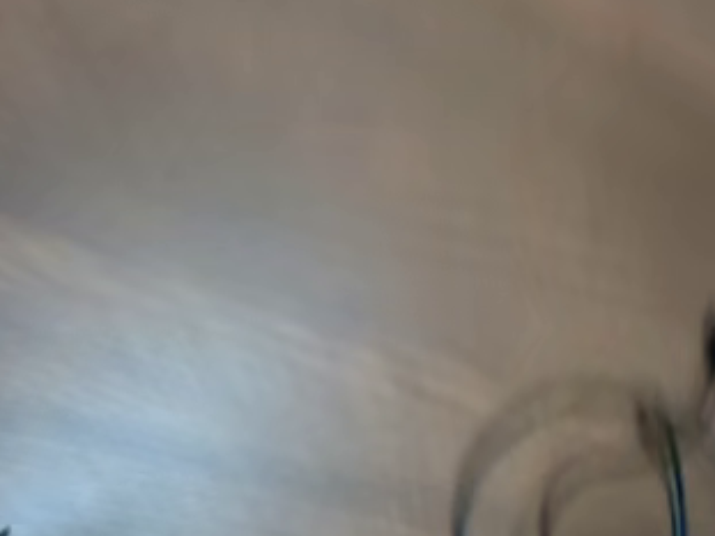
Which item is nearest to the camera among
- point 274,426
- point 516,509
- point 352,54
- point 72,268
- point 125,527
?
point 125,527

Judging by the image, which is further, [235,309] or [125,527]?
[235,309]

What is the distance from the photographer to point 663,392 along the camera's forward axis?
48.9cm

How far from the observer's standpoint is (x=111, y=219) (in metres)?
0.348

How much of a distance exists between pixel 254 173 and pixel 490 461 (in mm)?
201

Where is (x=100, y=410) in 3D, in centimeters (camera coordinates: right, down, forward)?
(-11.1, 6.1, 32.0)

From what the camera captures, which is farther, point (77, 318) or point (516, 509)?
point (516, 509)

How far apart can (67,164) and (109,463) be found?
0.450ft

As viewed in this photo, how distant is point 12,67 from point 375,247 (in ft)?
0.651

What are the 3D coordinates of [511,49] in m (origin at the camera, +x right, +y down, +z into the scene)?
(0.106, -0.150, 0.519)

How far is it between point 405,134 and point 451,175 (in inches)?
1.48

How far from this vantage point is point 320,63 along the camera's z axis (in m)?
0.436

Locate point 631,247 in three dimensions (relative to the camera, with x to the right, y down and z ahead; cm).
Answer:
(19.0, -1.4, 51.7)

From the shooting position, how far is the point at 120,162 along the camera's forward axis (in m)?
0.360

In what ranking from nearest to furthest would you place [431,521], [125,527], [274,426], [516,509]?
[125,527], [274,426], [431,521], [516,509]

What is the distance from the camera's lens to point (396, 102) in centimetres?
45.4

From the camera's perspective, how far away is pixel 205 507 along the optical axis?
32.8cm

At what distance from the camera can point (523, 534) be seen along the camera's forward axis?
40.4 centimetres

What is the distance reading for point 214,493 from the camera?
0.332 metres

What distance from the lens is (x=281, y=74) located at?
42.0 centimetres

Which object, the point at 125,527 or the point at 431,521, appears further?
the point at 431,521

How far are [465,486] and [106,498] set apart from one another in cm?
18.5

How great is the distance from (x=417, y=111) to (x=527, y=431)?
202mm
